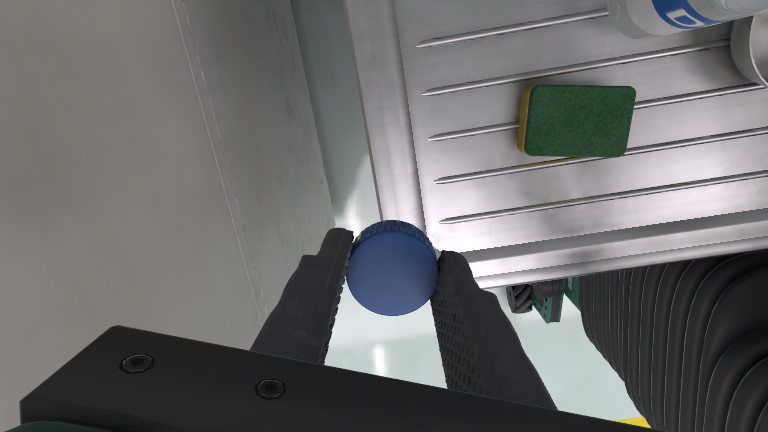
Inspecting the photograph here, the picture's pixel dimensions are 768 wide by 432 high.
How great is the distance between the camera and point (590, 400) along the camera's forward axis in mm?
1566

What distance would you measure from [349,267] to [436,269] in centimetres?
3.7

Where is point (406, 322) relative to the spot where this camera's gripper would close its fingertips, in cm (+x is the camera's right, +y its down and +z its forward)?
(7.8, 36.4, 129.9)

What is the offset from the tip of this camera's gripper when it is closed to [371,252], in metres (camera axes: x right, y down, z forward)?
(-0.009, -0.007, -0.013)

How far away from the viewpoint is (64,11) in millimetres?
305

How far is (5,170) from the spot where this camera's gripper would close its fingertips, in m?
0.238

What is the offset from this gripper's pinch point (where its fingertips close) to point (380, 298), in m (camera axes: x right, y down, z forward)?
(-0.005, 0.014, -0.007)

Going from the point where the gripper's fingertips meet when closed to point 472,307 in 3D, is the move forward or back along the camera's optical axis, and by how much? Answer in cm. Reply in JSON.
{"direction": "back", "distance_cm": 5.3}

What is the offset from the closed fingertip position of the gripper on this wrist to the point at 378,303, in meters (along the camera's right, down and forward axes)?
(-0.006, 0.016, -0.007)

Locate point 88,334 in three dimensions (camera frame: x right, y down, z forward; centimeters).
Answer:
(-20.4, 8.2, 28.3)

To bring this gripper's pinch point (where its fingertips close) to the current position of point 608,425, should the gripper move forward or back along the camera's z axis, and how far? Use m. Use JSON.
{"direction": "back", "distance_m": 0.111}

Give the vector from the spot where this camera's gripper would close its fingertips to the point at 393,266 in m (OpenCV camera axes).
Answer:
(0.000, 0.000, -0.012)

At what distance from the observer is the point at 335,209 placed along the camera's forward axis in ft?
4.489

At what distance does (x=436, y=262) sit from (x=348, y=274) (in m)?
0.038

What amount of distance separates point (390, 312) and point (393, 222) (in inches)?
1.55

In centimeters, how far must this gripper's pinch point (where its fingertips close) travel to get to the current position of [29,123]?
25.6

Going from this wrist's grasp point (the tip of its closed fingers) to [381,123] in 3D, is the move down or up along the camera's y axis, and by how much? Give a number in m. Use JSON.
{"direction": "up", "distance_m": 0.114}

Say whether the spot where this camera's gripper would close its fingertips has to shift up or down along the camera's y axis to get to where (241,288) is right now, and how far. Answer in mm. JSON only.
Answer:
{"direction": "down", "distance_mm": 73}

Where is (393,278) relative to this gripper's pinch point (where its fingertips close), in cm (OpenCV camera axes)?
(0.0, 0.5, -1.0)

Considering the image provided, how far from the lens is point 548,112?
1.235ft
